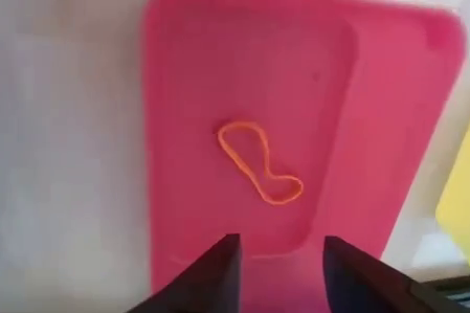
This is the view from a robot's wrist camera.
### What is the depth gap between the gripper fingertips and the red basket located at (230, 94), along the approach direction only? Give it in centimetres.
I'd say 10 cm.

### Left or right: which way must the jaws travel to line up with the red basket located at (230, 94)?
Left!

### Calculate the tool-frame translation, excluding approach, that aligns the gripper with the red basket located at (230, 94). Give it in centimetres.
You'd move 2 cm left and 4 cm up.

